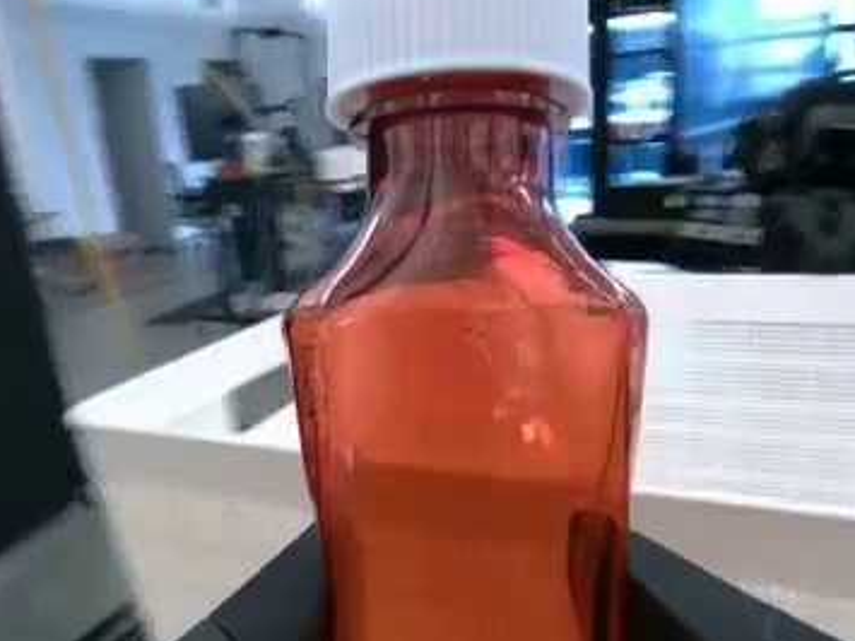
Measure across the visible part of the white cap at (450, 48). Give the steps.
Physical span ≈ 2.8 cm
Endpoints: (326, 48), (588, 48)
Span in the image = 588 − 326 = 262 px
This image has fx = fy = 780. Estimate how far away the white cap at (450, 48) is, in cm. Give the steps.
Distance = focal length × physical span / span in the image = 780 × 2.8 / 262 = 8.3 cm
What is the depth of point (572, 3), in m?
0.083
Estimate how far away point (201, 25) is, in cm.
432.6
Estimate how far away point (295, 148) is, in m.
3.946
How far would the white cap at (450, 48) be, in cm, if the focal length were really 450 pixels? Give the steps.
Distance = focal length × physical span / span in the image = 450 × 2.8 / 262 = 4.8 cm
